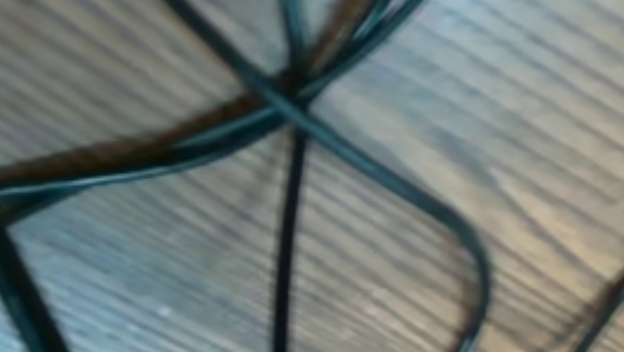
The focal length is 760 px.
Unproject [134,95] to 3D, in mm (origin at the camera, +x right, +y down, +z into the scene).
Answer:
(-44, -20, 198)

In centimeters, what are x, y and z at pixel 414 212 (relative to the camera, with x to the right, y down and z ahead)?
(2.9, 1.1, 21.6)

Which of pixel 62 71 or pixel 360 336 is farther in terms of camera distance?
pixel 360 336

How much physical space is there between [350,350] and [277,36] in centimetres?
9.4

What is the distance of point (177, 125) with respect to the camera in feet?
0.660

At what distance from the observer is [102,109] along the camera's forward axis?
0.197m

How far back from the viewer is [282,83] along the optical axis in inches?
7.92

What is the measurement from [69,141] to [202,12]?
47 mm

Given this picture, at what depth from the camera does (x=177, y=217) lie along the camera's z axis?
0.208 metres

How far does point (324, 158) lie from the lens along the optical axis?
209mm

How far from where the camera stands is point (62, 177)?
20.0cm

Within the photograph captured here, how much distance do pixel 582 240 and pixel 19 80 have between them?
0.531 feet

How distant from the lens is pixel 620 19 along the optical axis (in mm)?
209

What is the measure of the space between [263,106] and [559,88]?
0.270 ft

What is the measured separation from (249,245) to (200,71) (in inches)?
1.91

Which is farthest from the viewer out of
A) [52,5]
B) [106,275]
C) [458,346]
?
[458,346]

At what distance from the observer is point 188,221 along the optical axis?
208 millimetres

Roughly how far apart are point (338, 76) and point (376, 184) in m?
0.032

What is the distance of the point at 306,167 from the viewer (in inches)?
8.21

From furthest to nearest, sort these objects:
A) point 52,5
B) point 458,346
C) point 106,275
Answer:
point 458,346, point 106,275, point 52,5

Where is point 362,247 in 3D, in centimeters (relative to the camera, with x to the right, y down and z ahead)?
(1.5, 2.1, 21.7)

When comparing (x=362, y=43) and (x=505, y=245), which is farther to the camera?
(x=505, y=245)
